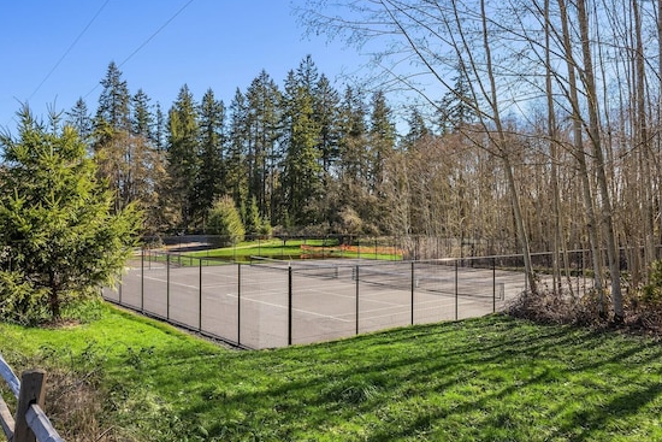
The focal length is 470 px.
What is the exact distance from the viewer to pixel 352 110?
1529 inches

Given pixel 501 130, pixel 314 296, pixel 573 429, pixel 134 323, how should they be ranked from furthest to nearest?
1. pixel 314 296
2. pixel 134 323
3. pixel 501 130
4. pixel 573 429

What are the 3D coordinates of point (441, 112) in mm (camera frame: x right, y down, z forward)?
(1715, -1691, 7395)

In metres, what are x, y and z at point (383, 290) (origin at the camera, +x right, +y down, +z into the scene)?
(1.66, 2.22, 15.15)

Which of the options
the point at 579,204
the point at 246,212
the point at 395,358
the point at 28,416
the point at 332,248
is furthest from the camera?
the point at 246,212

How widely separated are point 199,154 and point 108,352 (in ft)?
138

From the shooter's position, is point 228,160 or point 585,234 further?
point 228,160

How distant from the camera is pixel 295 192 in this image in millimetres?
44284

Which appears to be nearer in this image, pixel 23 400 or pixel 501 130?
pixel 23 400

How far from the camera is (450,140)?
20.2m

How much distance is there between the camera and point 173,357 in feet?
20.1

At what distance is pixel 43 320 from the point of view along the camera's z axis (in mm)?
8496

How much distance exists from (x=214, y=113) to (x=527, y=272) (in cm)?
4312

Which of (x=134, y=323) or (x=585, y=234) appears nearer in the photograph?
(x=134, y=323)

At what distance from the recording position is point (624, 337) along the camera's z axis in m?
6.15

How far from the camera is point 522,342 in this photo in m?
6.10

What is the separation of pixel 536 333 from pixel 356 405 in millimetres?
3765

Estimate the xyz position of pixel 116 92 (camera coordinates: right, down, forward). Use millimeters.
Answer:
(-20188, -12100, 43877)

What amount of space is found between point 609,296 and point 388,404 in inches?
207

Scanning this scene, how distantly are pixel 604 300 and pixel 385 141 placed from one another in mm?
30584

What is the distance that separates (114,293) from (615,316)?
1184cm

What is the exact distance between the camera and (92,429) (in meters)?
3.06

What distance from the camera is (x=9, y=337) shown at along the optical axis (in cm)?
650
